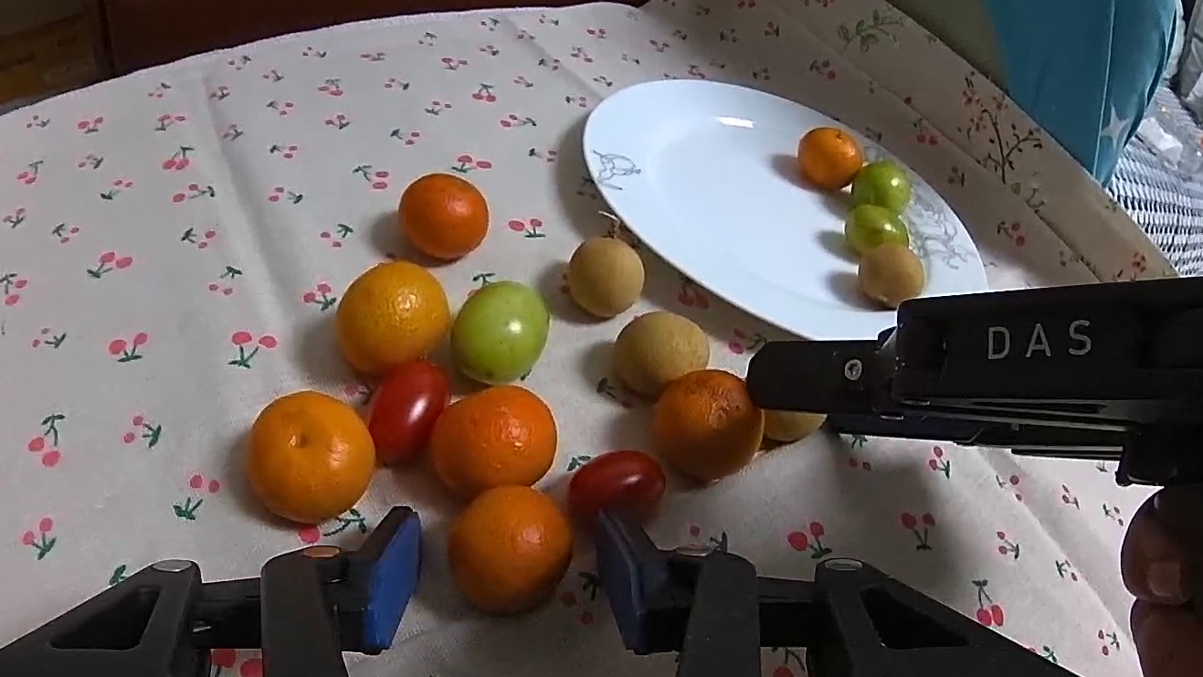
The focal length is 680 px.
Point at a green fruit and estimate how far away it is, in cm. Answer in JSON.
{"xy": [501, 326], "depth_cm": 19.8}
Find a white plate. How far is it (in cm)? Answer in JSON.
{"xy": [694, 165], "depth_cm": 30.6}
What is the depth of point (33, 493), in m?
0.157
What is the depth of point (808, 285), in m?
0.258
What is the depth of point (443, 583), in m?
0.162
